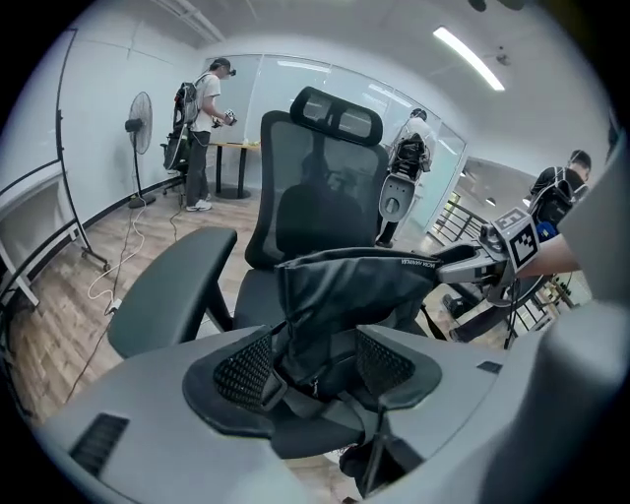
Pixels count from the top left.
1. What's farther from the viewpoint: the point at (248, 265) or the point at (224, 296)?
(A) the point at (248, 265) (B) the point at (224, 296)
A
2. Please determine how far apart the point at (224, 296) and the point at (248, 265) are.
(A) 76.8 centimetres (B) 48.0 centimetres (C) 18.8 centimetres (D) 30.1 centimetres
D
3. Which one is more in the foreground, the point at (255, 301) or the point at (202, 137)?
(A) the point at (202, 137) (B) the point at (255, 301)
B
4. Depth of the point at (264, 285) from the viewer?
(A) 41.6 centimetres (B) 67.9 centimetres (C) 111.0 centimetres
A
5. The point at (213, 326) is it farther from camera than the point at (417, 249)?
(A) No (B) Yes
A
